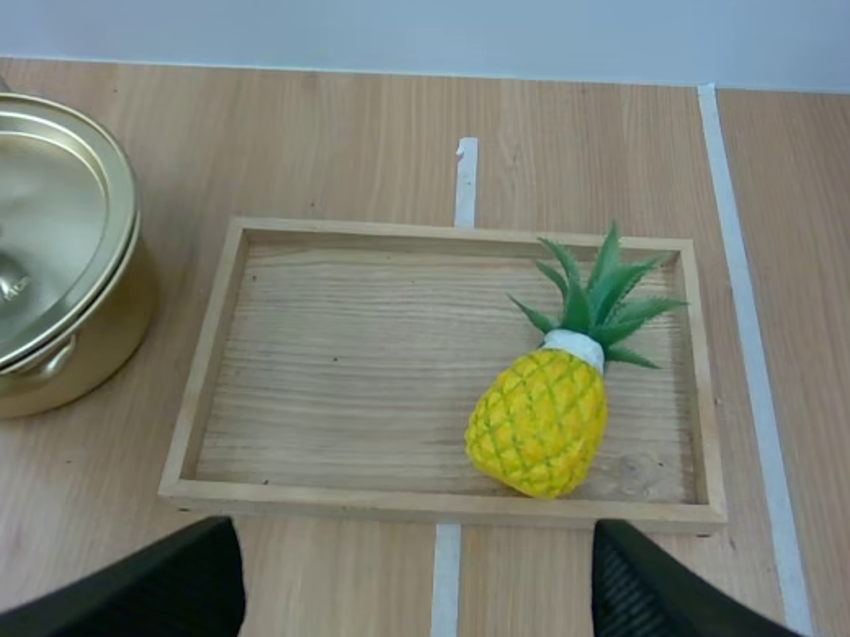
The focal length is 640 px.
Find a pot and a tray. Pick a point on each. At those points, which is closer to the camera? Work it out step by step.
Pot: at (36, 255), depth ≈ 28.7 cm
Tray: at (355, 369), depth ≈ 33.7 cm
Comparison: 28.7 < 33.7
Closer: pot
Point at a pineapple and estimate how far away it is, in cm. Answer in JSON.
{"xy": [541, 412], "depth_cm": 26.7}
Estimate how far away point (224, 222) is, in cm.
38.6
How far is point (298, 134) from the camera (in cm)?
41.7
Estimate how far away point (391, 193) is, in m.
0.40
